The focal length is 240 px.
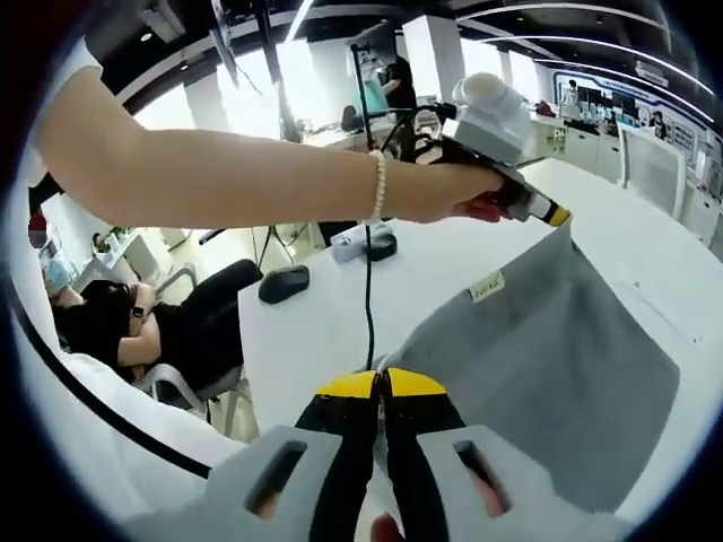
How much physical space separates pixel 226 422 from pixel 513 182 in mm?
1330

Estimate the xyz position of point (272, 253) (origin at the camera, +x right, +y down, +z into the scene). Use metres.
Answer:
(-0.912, -0.089, 2.006)

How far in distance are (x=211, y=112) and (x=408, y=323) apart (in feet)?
13.794

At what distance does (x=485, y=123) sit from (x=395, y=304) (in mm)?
255

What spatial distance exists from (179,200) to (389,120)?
2.353 m

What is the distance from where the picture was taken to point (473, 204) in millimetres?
229

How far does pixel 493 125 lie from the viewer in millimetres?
156

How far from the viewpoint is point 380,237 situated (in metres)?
0.428

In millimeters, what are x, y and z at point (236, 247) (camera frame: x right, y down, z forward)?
(-1545, -175, 2356)

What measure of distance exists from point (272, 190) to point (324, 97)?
3.949 m

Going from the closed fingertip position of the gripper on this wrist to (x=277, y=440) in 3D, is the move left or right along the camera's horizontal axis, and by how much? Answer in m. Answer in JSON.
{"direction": "left", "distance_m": 0.040}

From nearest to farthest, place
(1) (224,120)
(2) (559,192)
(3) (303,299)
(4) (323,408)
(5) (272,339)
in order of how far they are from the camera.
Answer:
(4) (323,408) < (5) (272,339) < (3) (303,299) < (2) (559,192) < (1) (224,120)

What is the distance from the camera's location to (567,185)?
531 millimetres

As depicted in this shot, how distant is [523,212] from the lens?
202mm

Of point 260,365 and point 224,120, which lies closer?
point 260,365

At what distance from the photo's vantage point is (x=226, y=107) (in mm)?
2634

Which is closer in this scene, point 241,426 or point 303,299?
point 303,299

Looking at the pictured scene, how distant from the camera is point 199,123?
2.460m

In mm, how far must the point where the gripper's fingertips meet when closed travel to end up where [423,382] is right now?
38

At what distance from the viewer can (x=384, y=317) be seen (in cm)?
31.9

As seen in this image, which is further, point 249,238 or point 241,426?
point 249,238

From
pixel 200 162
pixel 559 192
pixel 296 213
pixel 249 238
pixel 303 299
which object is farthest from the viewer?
pixel 249 238

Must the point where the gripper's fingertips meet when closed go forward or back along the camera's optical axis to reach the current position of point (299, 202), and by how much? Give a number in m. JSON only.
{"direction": "forward", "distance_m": 0.030}

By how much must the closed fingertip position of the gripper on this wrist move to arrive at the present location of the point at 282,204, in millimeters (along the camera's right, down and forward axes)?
(-75, -96, 26)

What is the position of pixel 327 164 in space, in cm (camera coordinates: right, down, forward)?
(-3.3, -6.9, 15.4)

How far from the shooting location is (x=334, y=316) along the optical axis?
338mm

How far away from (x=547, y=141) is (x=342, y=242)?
414.4 cm
